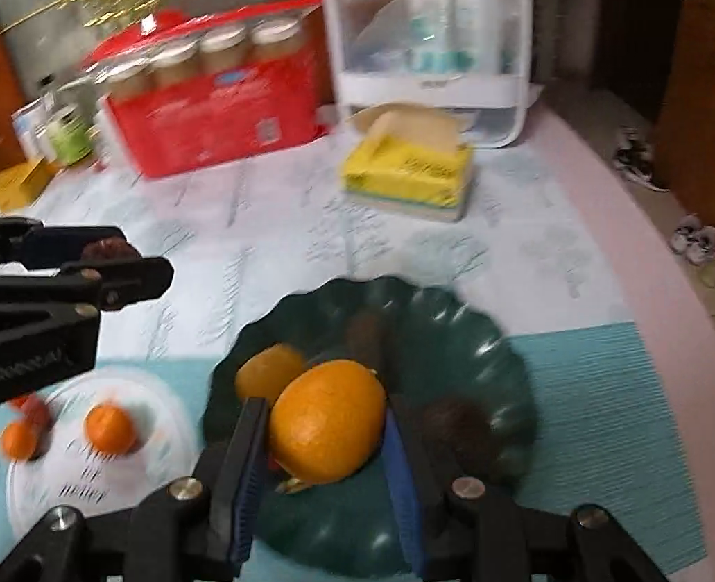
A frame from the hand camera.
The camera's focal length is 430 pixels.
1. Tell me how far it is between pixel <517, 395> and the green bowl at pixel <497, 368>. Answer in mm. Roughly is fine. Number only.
27
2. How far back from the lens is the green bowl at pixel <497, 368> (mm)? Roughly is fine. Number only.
300
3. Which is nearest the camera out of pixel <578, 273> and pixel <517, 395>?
pixel <517, 395>
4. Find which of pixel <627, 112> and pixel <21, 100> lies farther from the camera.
pixel <627, 112>
